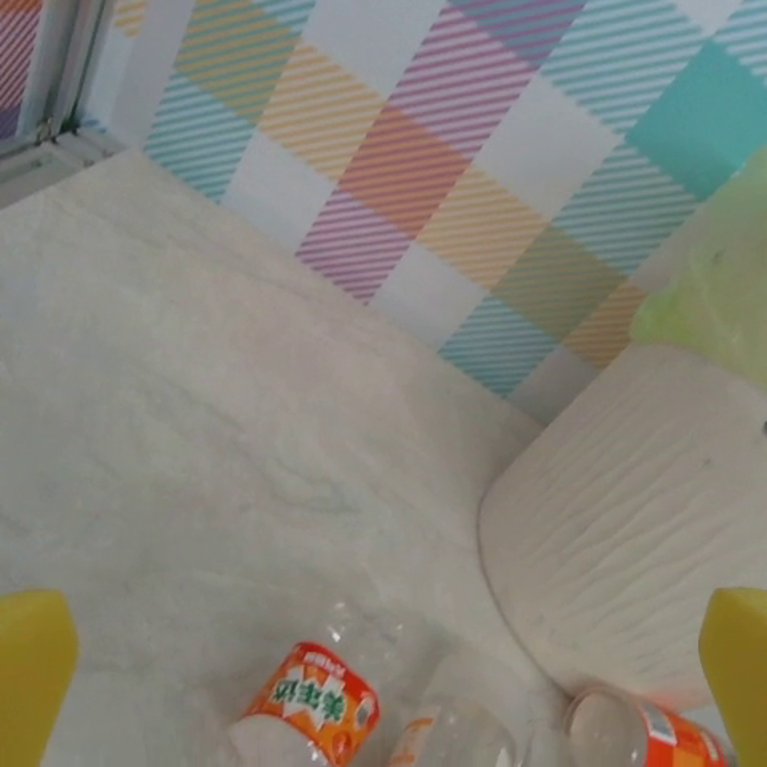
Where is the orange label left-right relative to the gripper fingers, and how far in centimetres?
Close to 3.3 cm to the left.

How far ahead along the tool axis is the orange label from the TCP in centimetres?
Something like 11.7 cm.

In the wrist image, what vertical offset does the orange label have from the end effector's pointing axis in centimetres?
Moving 17.3 cm down aligns it.

